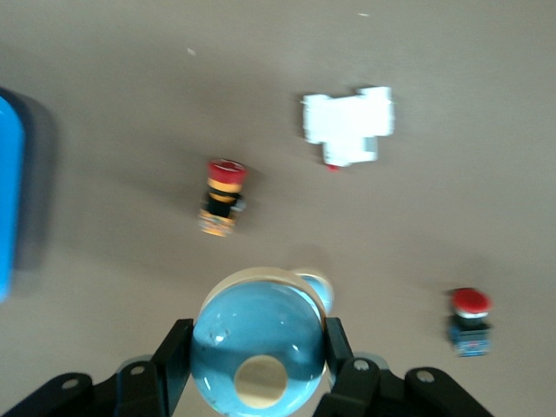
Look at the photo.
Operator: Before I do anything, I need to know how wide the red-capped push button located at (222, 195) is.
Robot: about 0.042 m
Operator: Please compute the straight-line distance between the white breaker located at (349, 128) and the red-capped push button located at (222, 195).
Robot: about 0.143 m
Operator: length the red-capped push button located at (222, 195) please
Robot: about 0.081 m
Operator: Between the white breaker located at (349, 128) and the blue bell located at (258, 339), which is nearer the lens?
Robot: the blue bell
